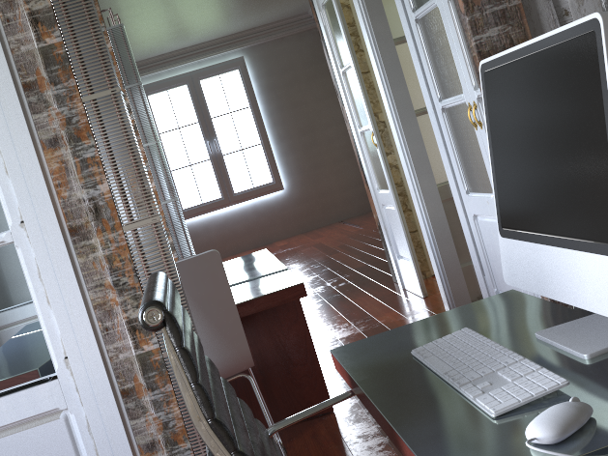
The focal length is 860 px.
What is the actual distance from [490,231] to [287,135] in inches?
338

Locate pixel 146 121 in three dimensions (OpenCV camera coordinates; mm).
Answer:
(-1041, -706, 5611)

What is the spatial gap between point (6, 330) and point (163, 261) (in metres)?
0.52

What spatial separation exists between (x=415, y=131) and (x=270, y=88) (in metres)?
7.59

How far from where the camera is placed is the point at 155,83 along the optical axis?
11.9 m

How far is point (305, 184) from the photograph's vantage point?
1237 cm

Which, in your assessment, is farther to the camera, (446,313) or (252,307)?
(252,307)

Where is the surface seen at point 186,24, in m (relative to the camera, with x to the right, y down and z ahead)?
(-1.42, -2.45, 10.18)

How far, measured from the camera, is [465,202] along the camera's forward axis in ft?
13.4

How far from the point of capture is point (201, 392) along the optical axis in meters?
1.15

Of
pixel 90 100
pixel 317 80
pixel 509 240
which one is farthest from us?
pixel 317 80

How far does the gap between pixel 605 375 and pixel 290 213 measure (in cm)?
1119

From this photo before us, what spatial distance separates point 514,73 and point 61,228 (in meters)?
1.58

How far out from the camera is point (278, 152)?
12305mm

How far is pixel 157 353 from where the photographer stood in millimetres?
2581

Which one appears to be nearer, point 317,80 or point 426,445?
point 426,445

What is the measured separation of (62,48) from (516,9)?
1.36 m

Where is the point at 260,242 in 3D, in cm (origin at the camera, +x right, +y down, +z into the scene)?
(-63, 21, 1233)

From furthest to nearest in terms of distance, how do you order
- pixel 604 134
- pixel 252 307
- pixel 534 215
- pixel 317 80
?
pixel 317 80 > pixel 252 307 > pixel 534 215 > pixel 604 134

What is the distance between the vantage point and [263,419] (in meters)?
3.86

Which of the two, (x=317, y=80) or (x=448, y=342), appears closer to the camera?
(x=448, y=342)

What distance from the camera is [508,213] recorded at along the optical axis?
1.54 meters

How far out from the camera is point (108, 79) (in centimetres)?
249
